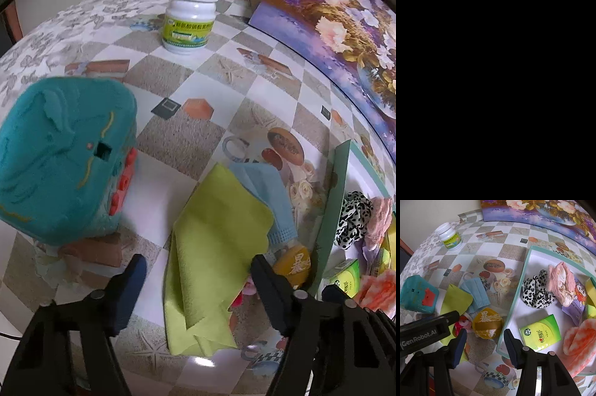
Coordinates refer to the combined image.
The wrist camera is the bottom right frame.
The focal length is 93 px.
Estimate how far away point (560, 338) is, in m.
0.105
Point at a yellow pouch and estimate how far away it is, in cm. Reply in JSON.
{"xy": [488, 322], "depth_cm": 14.8}
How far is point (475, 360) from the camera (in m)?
0.160
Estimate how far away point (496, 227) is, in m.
0.257
